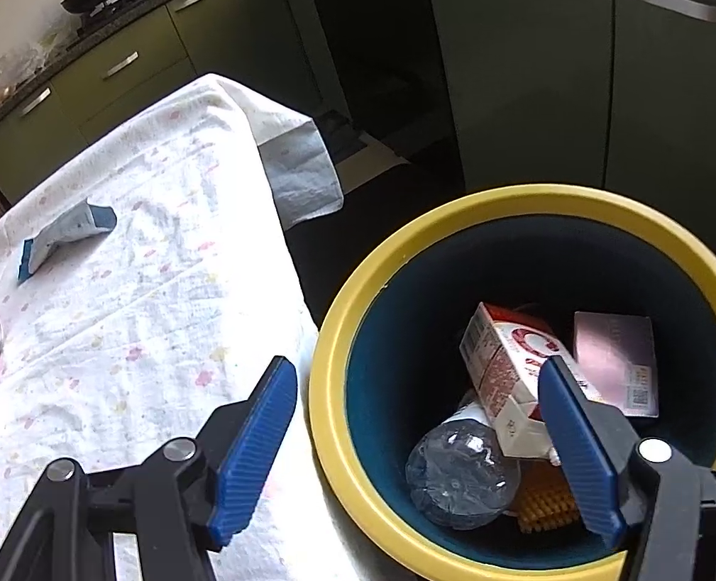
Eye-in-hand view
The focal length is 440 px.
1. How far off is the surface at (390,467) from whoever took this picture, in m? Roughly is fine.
0.23
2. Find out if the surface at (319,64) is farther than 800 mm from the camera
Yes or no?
Yes
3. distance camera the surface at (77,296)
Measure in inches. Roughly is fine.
10
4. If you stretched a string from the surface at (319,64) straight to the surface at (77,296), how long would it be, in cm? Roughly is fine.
137
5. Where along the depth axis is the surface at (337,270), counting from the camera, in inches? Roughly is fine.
45
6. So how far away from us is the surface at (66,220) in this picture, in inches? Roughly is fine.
11
